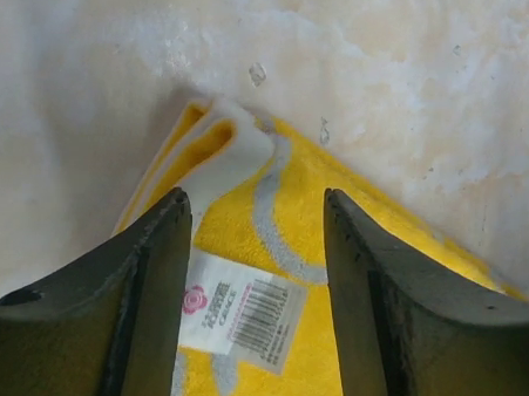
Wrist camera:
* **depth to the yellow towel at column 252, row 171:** 16 cm
